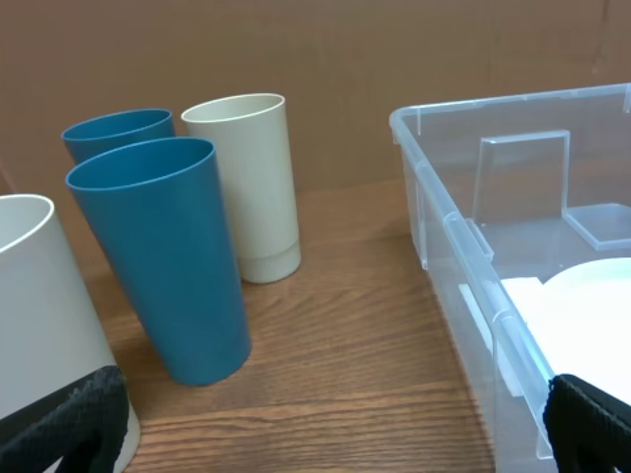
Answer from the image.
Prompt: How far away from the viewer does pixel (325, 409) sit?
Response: The z-distance from the camera to pixel (325, 409) is 29.1 cm.

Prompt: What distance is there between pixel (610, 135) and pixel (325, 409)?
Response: The Euclidean distance from pixel (610, 135) to pixel (325, 409) measures 39.2 cm.

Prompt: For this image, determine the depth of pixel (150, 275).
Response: From the lens, pixel (150, 275) is about 26.7 cm away.

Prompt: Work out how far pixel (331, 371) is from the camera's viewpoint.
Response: The z-distance from the camera to pixel (331, 371) is 31.9 cm.

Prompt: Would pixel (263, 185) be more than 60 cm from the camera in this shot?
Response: No

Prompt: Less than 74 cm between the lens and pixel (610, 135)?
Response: Yes

